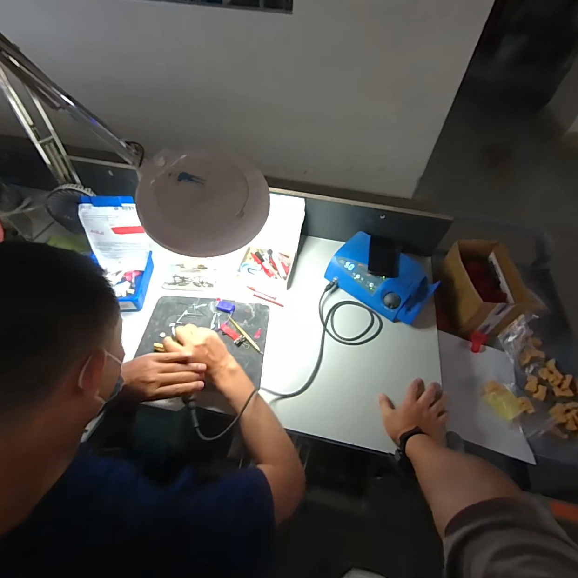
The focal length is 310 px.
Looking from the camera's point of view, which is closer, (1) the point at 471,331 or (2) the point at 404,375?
(2) the point at 404,375

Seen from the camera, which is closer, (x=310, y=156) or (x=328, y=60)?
(x=328, y=60)

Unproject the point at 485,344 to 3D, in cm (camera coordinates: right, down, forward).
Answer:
(56.1, 15.9, 88.2)

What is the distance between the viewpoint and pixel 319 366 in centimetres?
72.7

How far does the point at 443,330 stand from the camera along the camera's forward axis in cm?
90.8

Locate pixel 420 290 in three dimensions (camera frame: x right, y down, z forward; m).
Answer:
(0.353, 0.004, 0.833)

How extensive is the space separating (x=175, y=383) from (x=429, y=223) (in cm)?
78.4

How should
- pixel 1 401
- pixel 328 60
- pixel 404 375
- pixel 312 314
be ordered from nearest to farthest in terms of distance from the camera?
pixel 1 401, pixel 404 375, pixel 312 314, pixel 328 60

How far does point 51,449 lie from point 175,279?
1.857 feet

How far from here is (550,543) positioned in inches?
10.23

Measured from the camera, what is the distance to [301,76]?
1980mm

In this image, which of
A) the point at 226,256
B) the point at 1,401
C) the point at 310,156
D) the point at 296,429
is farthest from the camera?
the point at 310,156

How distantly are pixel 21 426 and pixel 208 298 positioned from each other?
530 mm

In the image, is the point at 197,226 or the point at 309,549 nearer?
the point at 197,226

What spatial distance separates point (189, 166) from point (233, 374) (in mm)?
403

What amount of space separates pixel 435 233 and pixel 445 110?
180.4 cm

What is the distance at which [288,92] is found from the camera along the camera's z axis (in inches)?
80.92

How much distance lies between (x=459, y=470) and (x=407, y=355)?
1.218 ft

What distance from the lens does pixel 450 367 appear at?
85.1 centimetres

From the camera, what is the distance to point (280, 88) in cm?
204.3

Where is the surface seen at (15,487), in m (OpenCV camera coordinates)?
(-0.286, 0.207, 0.323)

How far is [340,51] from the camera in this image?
6.077 ft

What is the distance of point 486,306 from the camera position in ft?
2.685
